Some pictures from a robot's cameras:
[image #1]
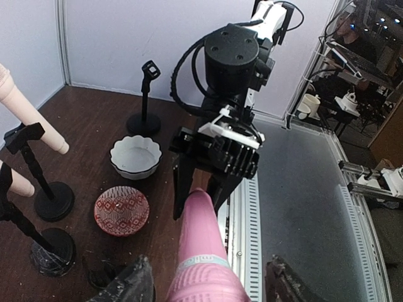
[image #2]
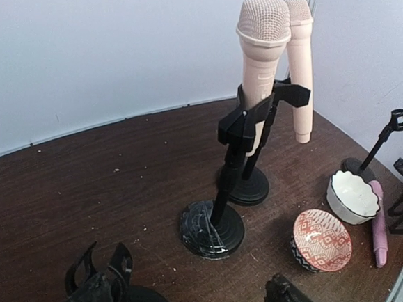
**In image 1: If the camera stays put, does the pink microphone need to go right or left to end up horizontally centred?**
right

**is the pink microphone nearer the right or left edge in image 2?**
right

